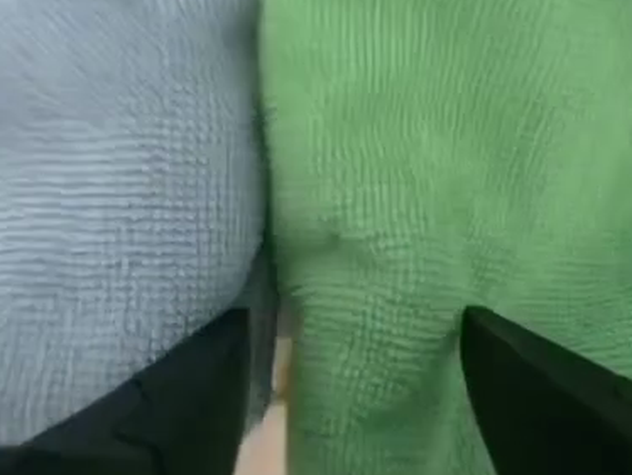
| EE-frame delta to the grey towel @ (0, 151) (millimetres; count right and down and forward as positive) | (-61, -38, -7) |
